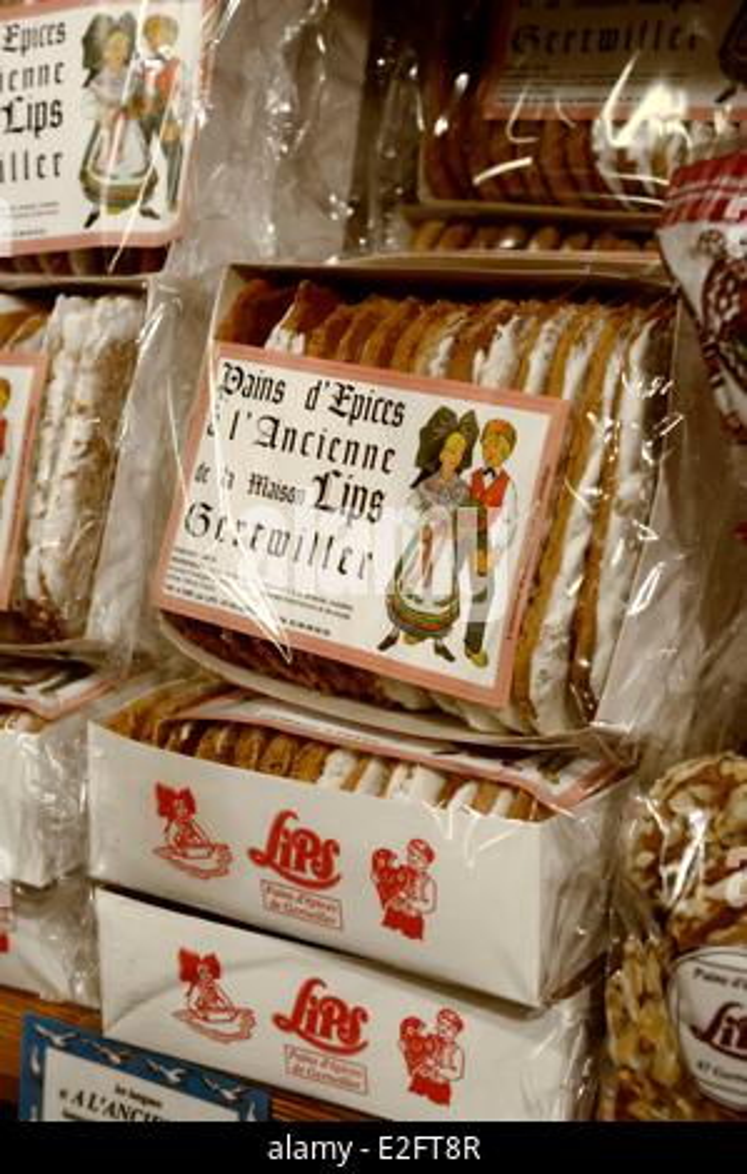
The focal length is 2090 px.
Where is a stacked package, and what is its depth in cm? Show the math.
Pixel: (351, 892)
Edge pixels: (91, 808), (595, 1007)
Span in the image = √((595 − 91)² + (1007 − 808)²) = 542 px
Real span ≈ 19.3 cm
Depth = focal length × real span ÷ span in the image = 2090 × 19.3 ÷ 542 = 74.4 cm
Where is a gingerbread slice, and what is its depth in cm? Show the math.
Pixel: (575, 533)
Edge pixels: (540, 733), (615, 313)
Span in the image = √((615 − 540)² + (733 − 313)²) = 427 px
Real span ≈ 14.8 cm
Depth = focal length × real span ÷ span in the image = 2090 × 14.8 ÷ 427 = 72.4 cm
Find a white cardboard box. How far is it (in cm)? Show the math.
Pixel: (331, 885)
Edge pixels: (91, 810), (605, 920)
Span in the image = √((605 − 91)² + (920 − 810)²) = 526 px
Real span ≈ 18.5 cm
Depth = focal length × real span ÷ span in the image = 2090 × 18.5 ÷ 526 = 73.5 cm
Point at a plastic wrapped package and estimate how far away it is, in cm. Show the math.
Pixel: (351, 490)
Edge pixels: (181, 460), (710, 540)
Span in the image = √((710 − 181)² + (540 − 460)²) = 535 px
Real span ≈ 19.3 cm
Depth = focal length × real span ÷ span in the image = 2090 × 19.3 ÷ 535 = 75.4 cm
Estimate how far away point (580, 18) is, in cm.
88.5
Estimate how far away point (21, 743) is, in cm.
81.8
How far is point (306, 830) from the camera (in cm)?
74.2
